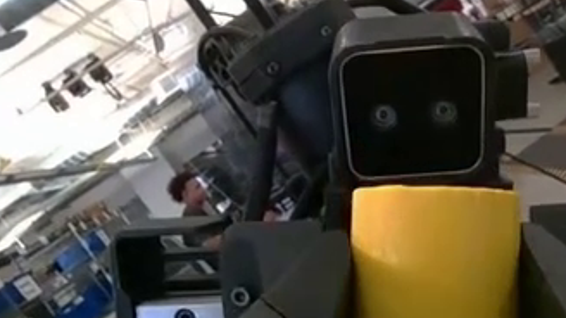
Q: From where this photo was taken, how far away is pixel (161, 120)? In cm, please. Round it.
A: 414
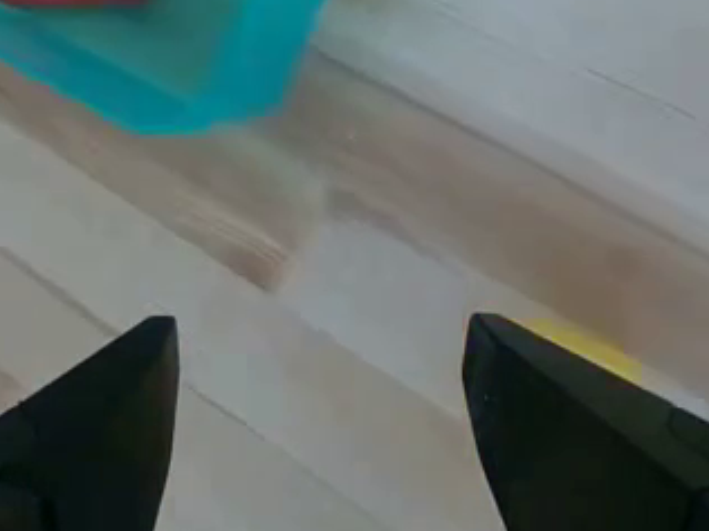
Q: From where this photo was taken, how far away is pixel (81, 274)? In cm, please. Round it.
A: 26
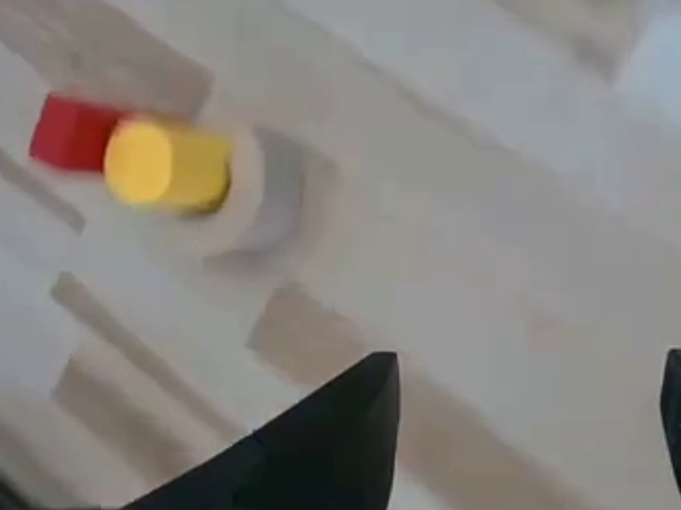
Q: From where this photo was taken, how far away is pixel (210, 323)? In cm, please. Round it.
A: 31
